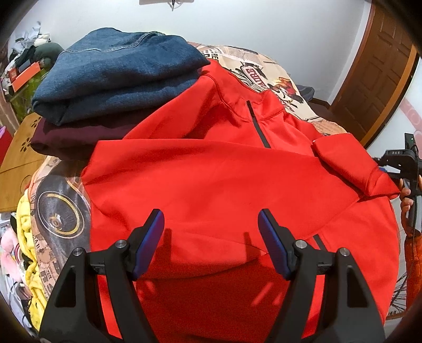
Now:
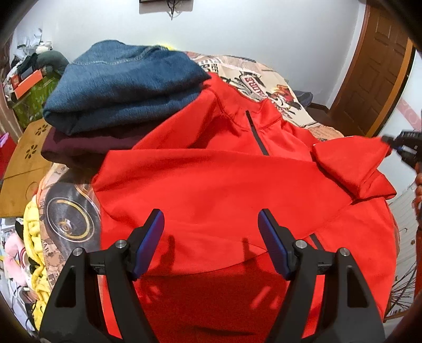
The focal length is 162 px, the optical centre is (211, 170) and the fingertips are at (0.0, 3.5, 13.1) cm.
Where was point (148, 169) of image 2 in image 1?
[140, 161]
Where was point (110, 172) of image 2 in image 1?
[99, 164]
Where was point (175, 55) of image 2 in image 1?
[172, 39]
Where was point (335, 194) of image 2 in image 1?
[337, 192]
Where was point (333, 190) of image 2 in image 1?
[336, 187]
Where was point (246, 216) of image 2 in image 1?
[245, 214]
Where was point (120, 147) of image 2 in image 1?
[111, 137]
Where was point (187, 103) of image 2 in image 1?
[183, 89]
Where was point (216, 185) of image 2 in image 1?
[213, 179]
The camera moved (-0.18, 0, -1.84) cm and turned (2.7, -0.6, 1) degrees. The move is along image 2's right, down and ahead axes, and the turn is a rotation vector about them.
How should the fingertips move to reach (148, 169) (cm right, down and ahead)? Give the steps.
Same point in image 1: (140, 161)
Lens distortion: small
Corrected for the turn = (140, 161) rotated by (-2.7, 0.6, -1) degrees = (142, 170)
Parallax in x = 142 - 148 = -6 px, too small to triangulate
Depth ≈ 19.8 cm
Right of the camera ≈ -8.0 cm
Down from the camera ≈ 0.0 cm
Offset = (right, down, depth) - fingertips = (-8.0, 0.0, 19.8) - (0.0, 3.5, 13.1) = (-8.0, -3.5, 6.7) cm
Is that point where the fingertips would close? no
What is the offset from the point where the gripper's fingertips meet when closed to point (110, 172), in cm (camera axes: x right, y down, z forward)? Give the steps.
Same point in image 1: (99, 164)
Lens distortion: too large to triangulate
Depth ≈ 18.0 cm
Right of the camera ≈ -13.1 cm
Down from the camera ≈ 0.3 cm
Offset = (right, down, depth) - fingertips = (-13.1, 0.3, 18.0) - (0.0, 3.5, 13.1) = (-13.1, -3.2, 4.9) cm
Is that point where the fingertips would close? no
